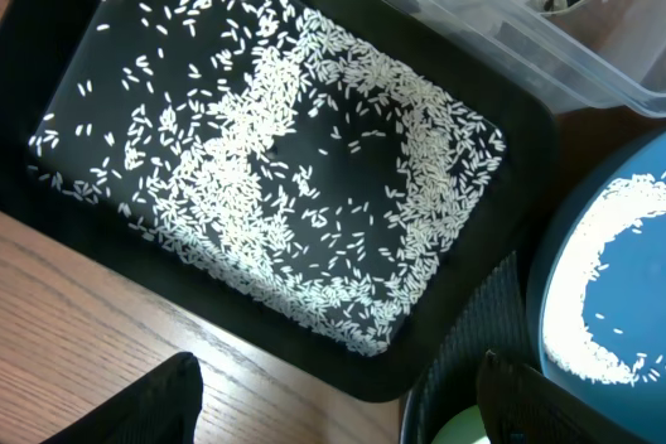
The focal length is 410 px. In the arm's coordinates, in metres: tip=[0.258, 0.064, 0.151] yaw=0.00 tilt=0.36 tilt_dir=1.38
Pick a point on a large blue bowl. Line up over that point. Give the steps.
Large blue bowl: pixel (659, 298)
Spot straight below the gripper: (322, 255)
Error right in the image ≈ 0.217 m
Error up in the image ≈ -0.028 m
Image right, in the arm's axes = (cos(yaw), sin(yaw)) = (cos(0.00), sin(0.00)) = (1.000, 0.000)
Image up, in the arm's axes = (-sin(yaw), cos(yaw)) = (0.000, 1.000)
Move = error right × image right + error up × image up = 0.217 × (1.000, 0.000) + (-0.028) × (0.000, 1.000) = (0.217, -0.028) m
Goal = tip + move = (0.258, 0.064) + (0.217, -0.028) = (0.475, 0.036) m
Length of the move = √(0.217² + (-0.028)²) = 0.219 m
Lined up to begin with (within 0.02 m)? 0.219 ≥ 0.02, so no
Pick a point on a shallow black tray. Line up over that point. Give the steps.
Shallow black tray: pixel (42, 29)
Spot straight below the gripper: (322, 255)
Error right in the image ≈ -0.148 m
Error up in the image ≈ 0.124 m
Image right, in the arm's axes = (cos(yaw), sin(yaw)) = (cos(0.00), sin(0.00)) = (1.000, 0.000)
Image up, in the arm's axes = (-sin(yaw), cos(yaw)) = (0.000, 1.000)
Move = error right × image right + error up × image up = -0.148 × (1.000, 0.000) + 0.124 × (0.000, 1.000) = (-0.148, 0.124) m
Goal = tip + move = (0.258, 0.064) + (-0.148, 0.124) = (0.110, 0.188) m
Length of the move = √((-0.148)² + 0.124²) = 0.193 m
Lined up to begin with (within 0.02 m)? 0.193 ≥ 0.02, so no
